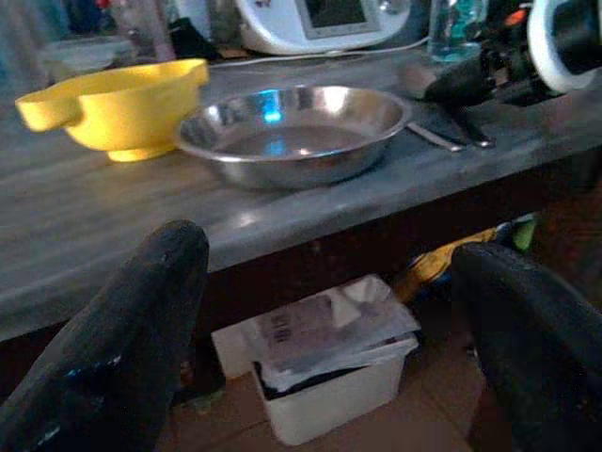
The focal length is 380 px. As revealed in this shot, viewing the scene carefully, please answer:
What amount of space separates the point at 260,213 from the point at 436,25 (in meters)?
0.434

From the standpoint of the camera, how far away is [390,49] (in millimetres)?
621

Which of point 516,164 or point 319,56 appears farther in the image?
point 319,56

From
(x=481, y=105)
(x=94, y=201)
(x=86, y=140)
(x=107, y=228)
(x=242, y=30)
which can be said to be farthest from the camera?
(x=242, y=30)

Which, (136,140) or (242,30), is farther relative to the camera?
(242,30)

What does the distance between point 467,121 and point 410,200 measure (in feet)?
0.357

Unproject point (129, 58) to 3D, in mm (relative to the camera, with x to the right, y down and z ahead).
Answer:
(-234, -216, 500)

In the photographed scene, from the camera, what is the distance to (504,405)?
0.256 feet

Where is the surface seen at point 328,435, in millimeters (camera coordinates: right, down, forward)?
(49, 458, 808)

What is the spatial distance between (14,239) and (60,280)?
0.059m

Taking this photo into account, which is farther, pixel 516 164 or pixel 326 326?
pixel 326 326

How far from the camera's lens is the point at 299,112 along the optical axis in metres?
0.318

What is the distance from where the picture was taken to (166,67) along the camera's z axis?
0.332m

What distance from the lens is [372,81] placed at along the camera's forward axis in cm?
44.3

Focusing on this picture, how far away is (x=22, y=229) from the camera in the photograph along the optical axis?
0.215 metres

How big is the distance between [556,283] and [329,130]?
0.246 meters

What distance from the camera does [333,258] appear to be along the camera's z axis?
23.7cm

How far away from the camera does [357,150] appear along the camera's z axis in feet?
0.701

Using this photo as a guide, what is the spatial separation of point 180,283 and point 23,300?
13.6 centimetres

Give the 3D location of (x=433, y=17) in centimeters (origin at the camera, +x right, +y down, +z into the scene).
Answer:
(17.0, -27.4, 50.7)

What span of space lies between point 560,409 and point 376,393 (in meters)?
0.811

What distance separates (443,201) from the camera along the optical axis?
253mm

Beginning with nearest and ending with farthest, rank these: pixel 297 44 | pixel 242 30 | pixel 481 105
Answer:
1. pixel 481 105
2. pixel 297 44
3. pixel 242 30
